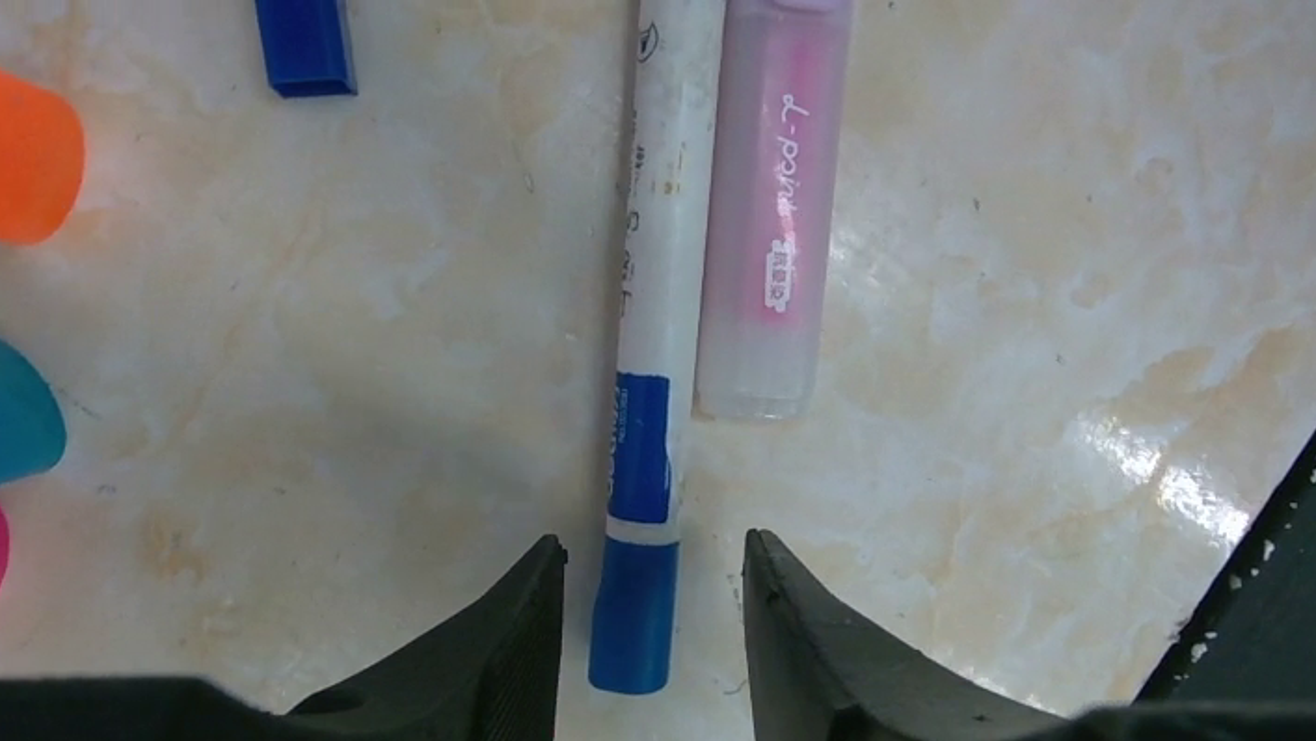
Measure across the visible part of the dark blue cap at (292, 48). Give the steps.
True span ≈ 1.4 cm
Endpoints: (263, 52), (346, 42)
Apparent span = √((346 - 263)² + (52 - 42)²) = 84 px
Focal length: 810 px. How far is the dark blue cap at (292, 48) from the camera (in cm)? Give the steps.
Distance = focal length × true span / apparent span = 810 × 1.4 / 84 = 13.5 cm
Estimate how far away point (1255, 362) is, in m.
0.187
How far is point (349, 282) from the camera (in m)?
0.150
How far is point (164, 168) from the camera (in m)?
0.141
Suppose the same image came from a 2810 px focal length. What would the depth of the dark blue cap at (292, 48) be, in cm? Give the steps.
Distance = focal length × true span / apparent span = 2810 × 1.4 / 84 = 46.8 cm
